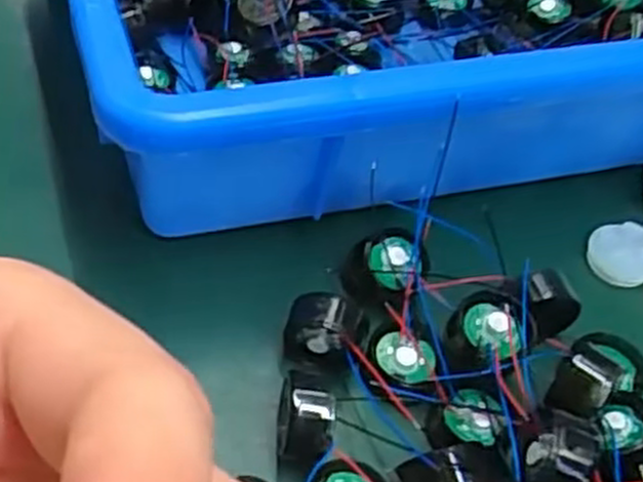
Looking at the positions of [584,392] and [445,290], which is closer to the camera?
[584,392]

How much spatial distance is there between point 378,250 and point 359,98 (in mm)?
48

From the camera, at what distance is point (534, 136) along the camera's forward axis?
0.255m

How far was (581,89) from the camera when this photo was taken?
0.237m

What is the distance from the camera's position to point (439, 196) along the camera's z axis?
0.911 feet

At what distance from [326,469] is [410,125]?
90 millimetres

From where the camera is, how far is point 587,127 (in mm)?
260

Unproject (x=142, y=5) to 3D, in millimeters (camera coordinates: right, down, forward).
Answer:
(-63, -83, 286)

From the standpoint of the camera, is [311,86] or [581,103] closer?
[311,86]

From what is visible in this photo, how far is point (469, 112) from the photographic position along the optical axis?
0.222m

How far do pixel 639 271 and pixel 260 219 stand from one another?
0.386ft

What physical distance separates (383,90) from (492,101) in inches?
1.24

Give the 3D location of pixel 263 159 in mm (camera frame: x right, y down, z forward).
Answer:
(-15, -21, 214)

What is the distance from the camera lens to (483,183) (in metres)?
0.277

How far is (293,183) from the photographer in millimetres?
232

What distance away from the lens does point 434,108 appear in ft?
0.707

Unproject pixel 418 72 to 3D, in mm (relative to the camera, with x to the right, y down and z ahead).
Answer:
(25, -44, 218)

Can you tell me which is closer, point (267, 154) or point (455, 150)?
point (267, 154)

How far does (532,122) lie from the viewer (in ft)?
0.802

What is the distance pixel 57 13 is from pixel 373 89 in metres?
0.177

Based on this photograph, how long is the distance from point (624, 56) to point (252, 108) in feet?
0.356
